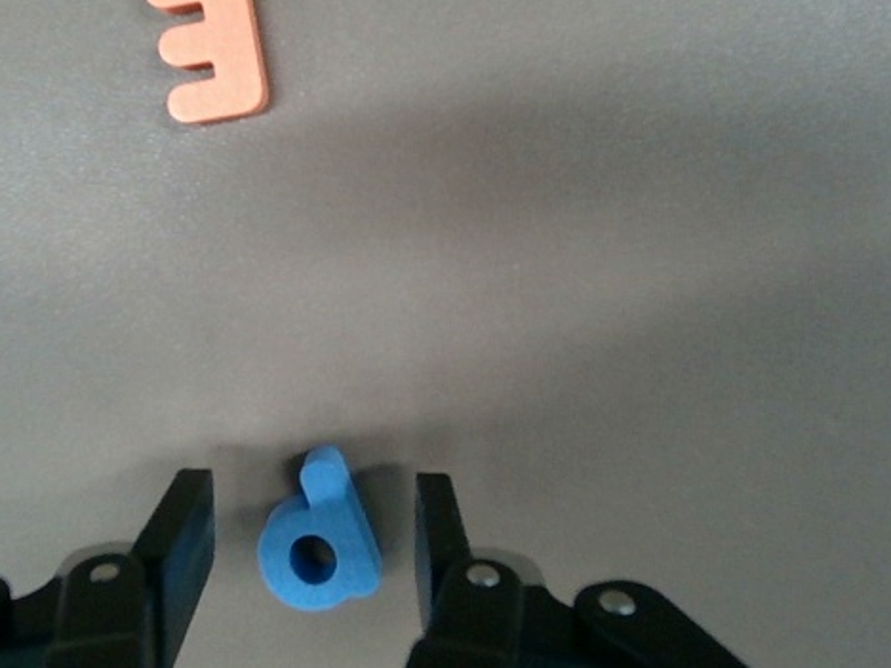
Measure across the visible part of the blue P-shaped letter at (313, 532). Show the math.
Real size ≈ 2.5 cm
Endpoints: (260, 553), (365, 513)
Size in the image = √((365 - 260)² + (553 - 513)²) = 112 px
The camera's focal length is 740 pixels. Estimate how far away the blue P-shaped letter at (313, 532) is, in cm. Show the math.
Depth = focal length · real size / size in the image = 740 · 2.5 / 112 = 16.5 cm
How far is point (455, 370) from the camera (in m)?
0.164
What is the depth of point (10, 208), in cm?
16.5
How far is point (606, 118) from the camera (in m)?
0.155
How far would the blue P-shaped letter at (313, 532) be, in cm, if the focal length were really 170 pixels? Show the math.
Depth = focal length · real size / size in the image = 170 · 2.5 / 112 = 3.8 cm
